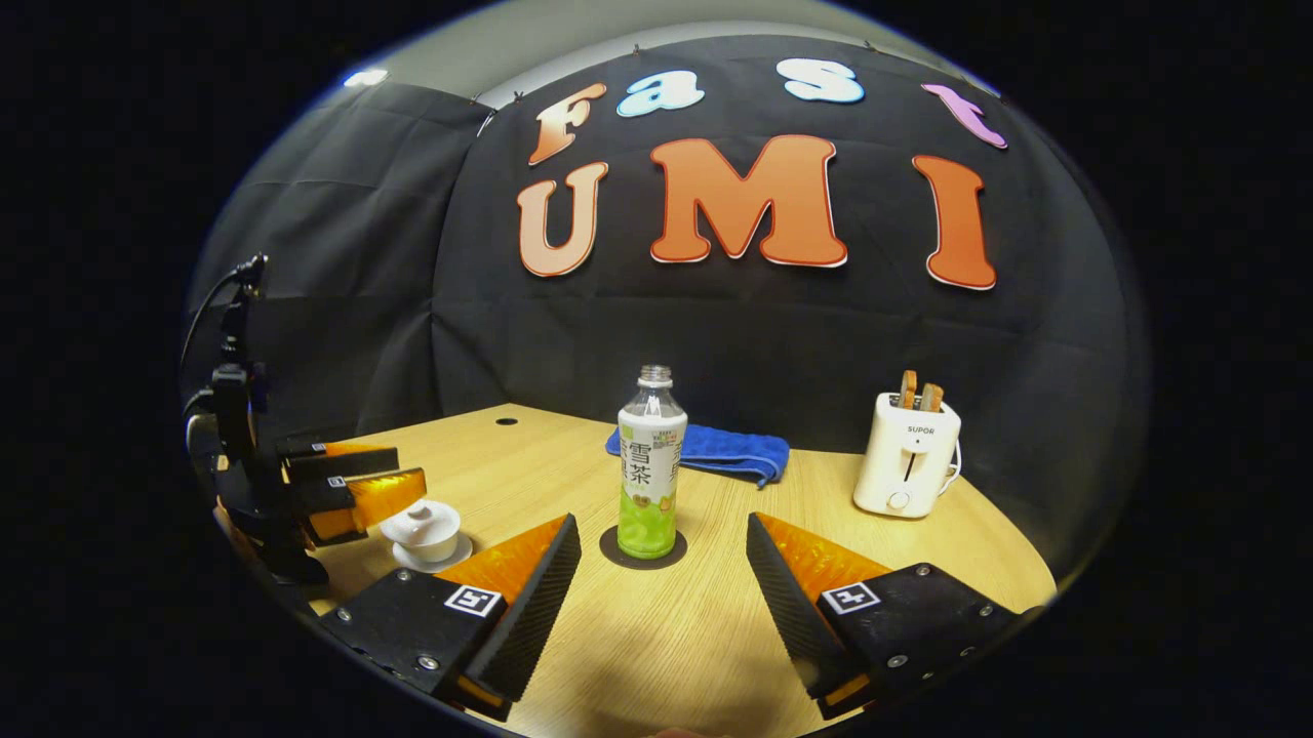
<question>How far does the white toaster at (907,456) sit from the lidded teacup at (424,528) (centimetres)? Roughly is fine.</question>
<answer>50 centimeters or so.</answer>
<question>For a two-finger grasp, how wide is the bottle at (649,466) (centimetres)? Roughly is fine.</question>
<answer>5 centimeters</answer>
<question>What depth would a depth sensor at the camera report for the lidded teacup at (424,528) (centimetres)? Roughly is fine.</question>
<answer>Maybe 20 centimeters.</answer>
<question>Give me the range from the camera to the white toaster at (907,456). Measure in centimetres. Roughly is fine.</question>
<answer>It's 29 centimeters away.</answer>
